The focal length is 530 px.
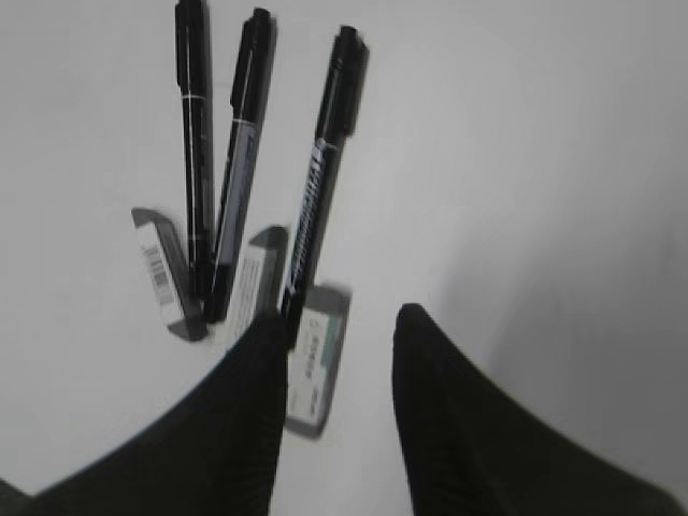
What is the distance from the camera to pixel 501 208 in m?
0.20

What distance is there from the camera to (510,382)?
0.650 feet

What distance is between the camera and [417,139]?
8.17 inches

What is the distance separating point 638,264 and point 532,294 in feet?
0.12

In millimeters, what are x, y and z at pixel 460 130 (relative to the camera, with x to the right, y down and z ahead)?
(44, -42, 203)

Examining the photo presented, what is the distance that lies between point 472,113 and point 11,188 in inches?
8.79

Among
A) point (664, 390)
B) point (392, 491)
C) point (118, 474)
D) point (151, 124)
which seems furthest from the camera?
point (151, 124)

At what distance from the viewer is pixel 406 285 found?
0.684ft

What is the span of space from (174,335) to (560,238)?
0.17 metres

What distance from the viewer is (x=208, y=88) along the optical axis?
0.23 m

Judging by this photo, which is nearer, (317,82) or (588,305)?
(588,305)

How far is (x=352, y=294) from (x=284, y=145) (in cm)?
6.9

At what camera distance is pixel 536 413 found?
0.643ft

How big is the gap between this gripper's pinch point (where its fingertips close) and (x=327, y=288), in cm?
9.7

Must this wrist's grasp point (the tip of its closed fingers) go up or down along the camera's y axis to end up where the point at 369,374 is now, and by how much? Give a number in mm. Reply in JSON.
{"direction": "down", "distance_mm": 29}

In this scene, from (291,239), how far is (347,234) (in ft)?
0.08

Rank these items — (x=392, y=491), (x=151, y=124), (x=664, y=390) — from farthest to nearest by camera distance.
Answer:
(x=151, y=124) > (x=392, y=491) > (x=664, y=390)

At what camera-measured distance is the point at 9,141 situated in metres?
0.26

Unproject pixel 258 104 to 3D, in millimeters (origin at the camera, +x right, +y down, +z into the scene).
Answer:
(-37, -56, 223)

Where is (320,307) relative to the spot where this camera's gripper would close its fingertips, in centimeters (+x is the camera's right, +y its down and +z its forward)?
(-0.9, 0.2, 8.6)

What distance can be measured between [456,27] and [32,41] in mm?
203

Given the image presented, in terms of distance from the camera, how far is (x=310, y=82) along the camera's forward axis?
220mm

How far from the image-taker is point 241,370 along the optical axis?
0.09 meters

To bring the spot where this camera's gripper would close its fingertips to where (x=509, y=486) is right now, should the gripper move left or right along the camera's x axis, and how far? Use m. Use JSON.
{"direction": "right", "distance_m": 0.019}

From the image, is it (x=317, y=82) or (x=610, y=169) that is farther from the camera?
(x=317, y=82)

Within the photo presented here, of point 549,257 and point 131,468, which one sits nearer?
point 131,468

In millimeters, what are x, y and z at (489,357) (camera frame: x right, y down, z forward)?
(54, 45, 200)
